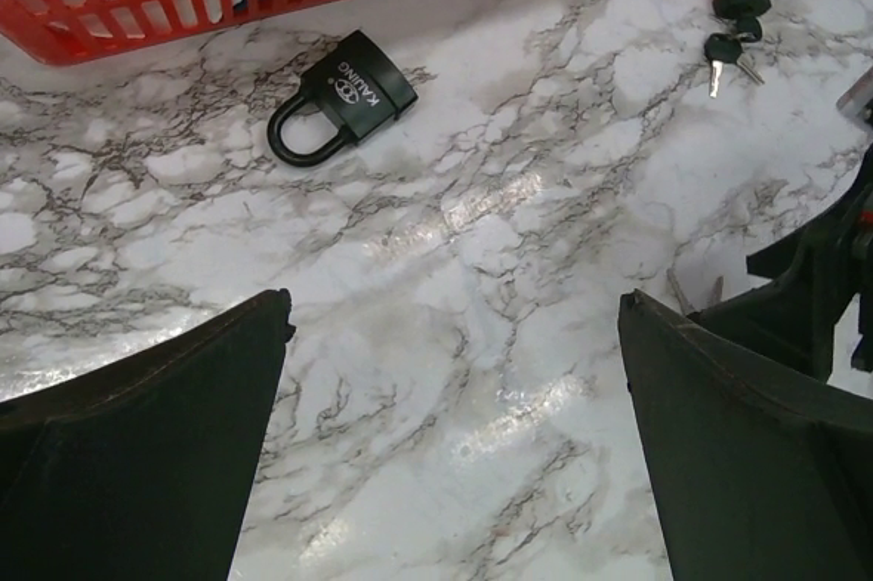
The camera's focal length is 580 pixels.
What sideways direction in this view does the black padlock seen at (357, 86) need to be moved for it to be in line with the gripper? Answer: Right
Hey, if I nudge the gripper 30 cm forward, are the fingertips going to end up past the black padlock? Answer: Yes
